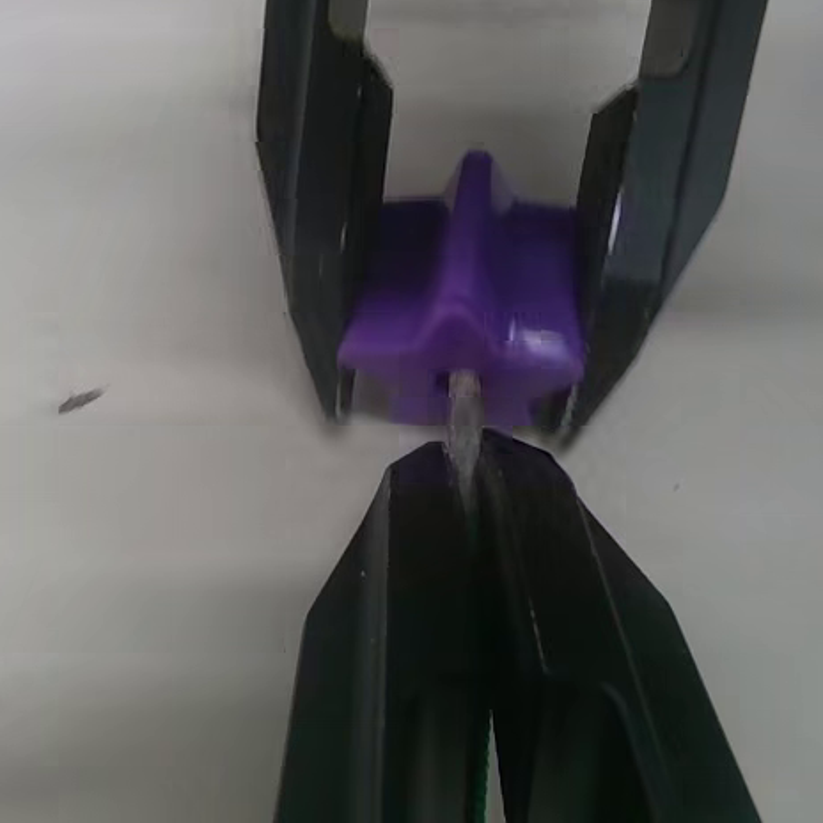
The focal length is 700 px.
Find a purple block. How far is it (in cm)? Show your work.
Pixel: (470, 298)
Endpoints: (362, 284), (578, 293)
Span in pixels = sqrt((578 - 362)^2 + (293 - 284)^2) = 216 px
Real span ≈ 2.9 cm
Distance = focal length * real span / span in pixels = 700 * 2.9 / 216 = 9.4 cm
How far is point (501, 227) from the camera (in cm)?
9.6
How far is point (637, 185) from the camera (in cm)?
8.5
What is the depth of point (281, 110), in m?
0.088
